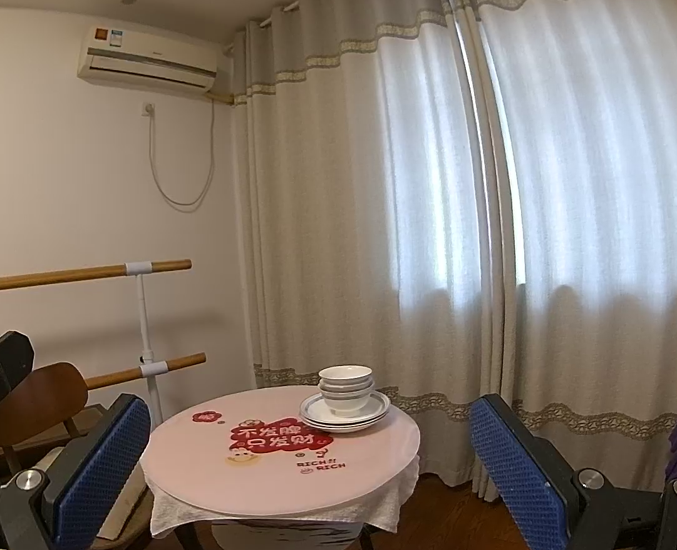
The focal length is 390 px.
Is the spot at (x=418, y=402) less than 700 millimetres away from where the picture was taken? nope
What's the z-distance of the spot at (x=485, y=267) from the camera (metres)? 1.402
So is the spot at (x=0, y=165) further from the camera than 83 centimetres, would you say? yep
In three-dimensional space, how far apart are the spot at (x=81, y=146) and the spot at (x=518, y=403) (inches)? 98.3
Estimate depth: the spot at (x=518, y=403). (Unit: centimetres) 137.7
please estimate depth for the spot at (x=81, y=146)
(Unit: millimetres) 1738
